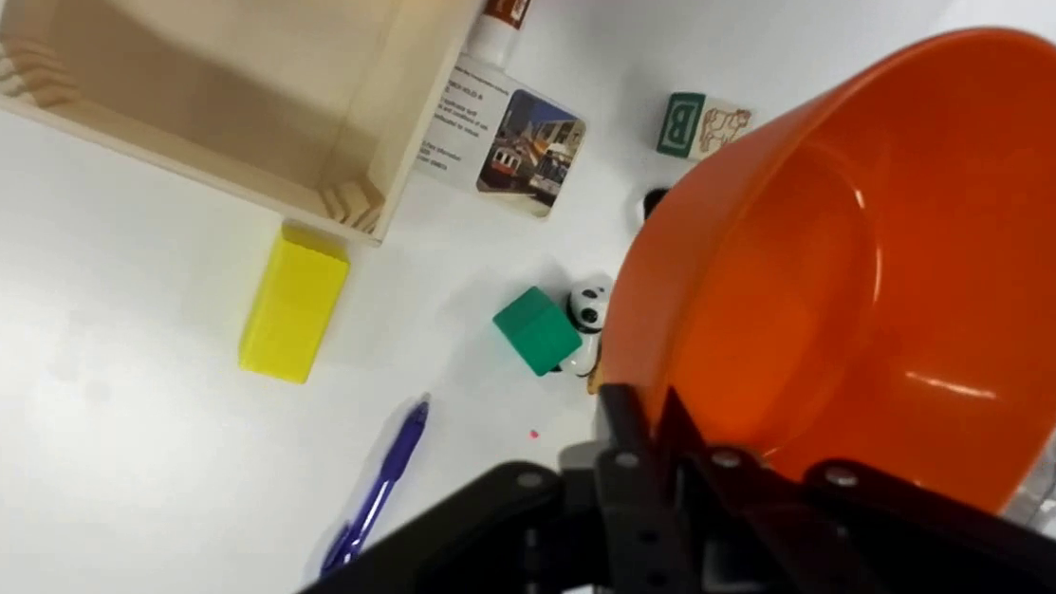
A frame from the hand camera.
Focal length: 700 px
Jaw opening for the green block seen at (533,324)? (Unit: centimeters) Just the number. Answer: 2.9
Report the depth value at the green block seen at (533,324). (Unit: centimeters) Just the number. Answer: 34.0
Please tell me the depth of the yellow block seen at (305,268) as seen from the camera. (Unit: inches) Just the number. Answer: 11.4
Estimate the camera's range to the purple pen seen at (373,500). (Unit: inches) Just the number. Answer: 14.6
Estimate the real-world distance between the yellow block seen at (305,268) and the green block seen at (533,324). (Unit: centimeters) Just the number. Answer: 11.1
